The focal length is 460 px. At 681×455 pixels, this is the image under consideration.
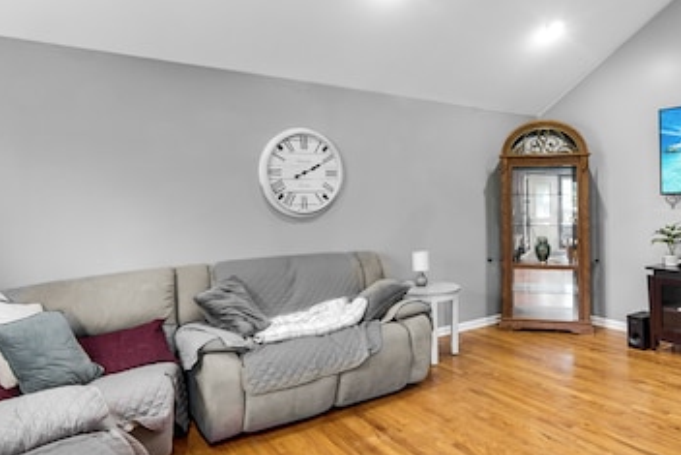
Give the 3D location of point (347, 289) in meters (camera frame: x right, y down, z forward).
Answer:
(0.11, 0.48, 3.84)

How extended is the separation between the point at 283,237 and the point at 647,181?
3.46 meters

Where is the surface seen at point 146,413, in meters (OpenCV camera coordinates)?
(-0.86, 0.85, 2.44)

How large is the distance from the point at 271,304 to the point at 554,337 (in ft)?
8.91

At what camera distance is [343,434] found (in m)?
2.86

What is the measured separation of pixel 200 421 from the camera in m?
2.90

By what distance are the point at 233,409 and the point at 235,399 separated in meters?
0.05

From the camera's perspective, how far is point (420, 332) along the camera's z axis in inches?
132

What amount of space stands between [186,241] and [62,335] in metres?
1.07

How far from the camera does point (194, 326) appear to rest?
10.4 feet

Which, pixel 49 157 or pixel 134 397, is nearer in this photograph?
pixel 134 397

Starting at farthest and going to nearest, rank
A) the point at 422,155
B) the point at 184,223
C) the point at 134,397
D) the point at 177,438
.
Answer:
the point at 422,155 → the point at 184,223 → the point at 177,438 → the point at 134,397

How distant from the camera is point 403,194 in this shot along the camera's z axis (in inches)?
172

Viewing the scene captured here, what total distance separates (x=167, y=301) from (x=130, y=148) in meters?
1.06

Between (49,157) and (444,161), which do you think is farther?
(444,161)

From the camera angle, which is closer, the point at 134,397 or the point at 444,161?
the point at 134,397

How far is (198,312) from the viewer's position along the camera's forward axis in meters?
3.38

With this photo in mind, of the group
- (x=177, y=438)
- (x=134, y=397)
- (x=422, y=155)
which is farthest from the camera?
(x=422, y=155)

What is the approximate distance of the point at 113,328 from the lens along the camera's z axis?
312cm

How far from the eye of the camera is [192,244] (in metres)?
3.60

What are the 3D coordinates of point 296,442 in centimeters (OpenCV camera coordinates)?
(-20, 121, 283)

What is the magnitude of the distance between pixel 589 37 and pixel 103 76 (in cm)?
406

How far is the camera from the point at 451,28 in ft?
11.7
